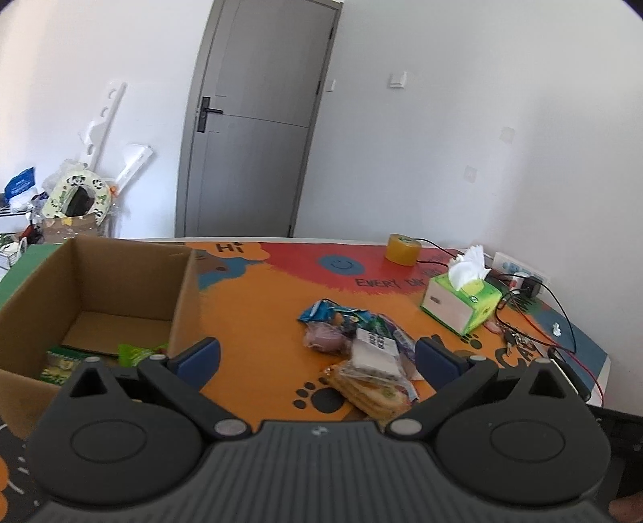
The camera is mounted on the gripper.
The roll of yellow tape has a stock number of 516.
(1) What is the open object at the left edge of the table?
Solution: A cardboard box
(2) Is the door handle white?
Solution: No, the door handle is black.
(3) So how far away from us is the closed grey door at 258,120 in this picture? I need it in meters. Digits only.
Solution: 1.708
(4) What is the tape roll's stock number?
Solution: 516
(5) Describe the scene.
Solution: A table with a colourful, mostly orange cover holds an open cardboard box, packaged snacks, a tissue box, a roll of tape and some cables. Behind it are white walls and a closed grey door. Dark gripper parts fill the bottom of the view.
